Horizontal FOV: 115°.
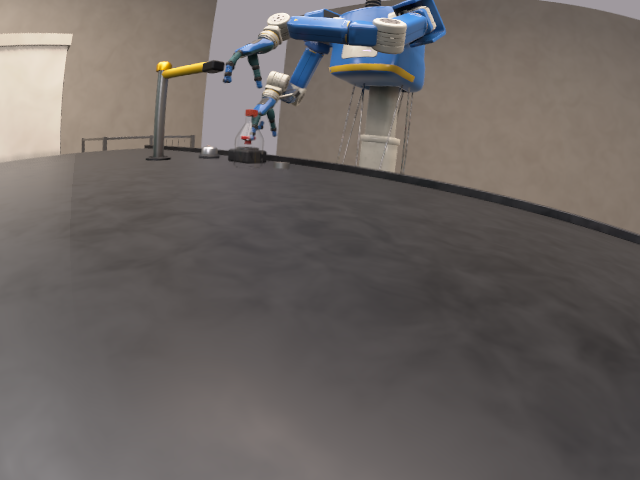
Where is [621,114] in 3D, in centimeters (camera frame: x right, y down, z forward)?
(496.4, -206.6, 325.3)

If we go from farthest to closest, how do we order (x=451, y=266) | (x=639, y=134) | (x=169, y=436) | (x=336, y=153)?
(x=336, y=153)
(x=639, y=134)
(x=451, y=266)
(x=169, y=436)

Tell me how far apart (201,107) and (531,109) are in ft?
19.779

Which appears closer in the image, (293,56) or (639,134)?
(639,134)

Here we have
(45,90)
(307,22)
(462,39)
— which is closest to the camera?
(307,22)

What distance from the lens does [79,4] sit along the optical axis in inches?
115.83

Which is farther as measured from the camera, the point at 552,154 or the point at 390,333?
the point at 552,154

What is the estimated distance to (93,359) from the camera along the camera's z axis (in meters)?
0.112

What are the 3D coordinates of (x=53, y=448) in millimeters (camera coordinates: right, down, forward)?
(-90, 71, 64)

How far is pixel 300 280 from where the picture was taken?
0.725ft

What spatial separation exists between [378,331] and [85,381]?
14.7 cm

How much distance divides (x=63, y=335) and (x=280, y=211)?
0.318m

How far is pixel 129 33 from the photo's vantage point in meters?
3.838

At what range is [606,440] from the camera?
0.078m

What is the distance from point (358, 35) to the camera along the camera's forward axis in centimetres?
73.9

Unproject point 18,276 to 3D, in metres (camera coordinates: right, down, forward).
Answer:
(-0.224, 0.027, 0.160)

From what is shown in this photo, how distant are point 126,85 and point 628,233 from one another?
235.45 inches

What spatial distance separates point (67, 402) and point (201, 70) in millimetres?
1080

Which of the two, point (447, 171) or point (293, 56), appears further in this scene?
point (293, 56)

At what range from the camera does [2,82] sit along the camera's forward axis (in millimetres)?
1044

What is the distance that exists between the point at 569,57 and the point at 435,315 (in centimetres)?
622.4

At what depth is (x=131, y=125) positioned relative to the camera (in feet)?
14.738

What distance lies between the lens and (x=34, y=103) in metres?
1.275
